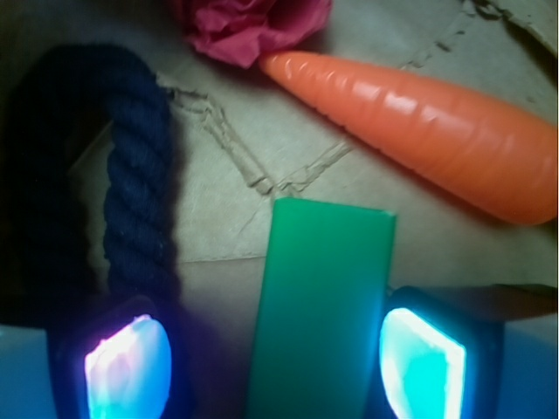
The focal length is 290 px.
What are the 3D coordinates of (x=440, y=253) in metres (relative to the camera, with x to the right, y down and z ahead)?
(0.054, 0.012, 0.087)

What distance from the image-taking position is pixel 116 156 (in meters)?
0.079

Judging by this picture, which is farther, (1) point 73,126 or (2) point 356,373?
(1) point 73,126

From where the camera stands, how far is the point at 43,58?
78 millimetres

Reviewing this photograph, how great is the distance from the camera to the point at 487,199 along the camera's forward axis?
2.86 inches

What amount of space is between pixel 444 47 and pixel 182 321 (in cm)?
12.9

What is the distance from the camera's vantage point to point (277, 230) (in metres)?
0.072

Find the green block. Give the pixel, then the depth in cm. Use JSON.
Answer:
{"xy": [323, 297], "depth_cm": 6.7}

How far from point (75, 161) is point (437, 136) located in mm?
107

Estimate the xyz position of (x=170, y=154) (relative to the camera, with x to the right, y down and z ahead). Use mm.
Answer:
(-28, -17, 84)

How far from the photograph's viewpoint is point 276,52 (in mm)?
84

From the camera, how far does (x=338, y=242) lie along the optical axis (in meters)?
0.066

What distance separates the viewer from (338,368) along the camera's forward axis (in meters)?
0.064

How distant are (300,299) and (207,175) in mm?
49

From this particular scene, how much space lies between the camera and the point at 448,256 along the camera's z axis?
8.7cm

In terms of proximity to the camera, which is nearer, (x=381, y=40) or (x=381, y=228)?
(x=381, y=228)

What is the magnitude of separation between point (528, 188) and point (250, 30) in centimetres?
8.4
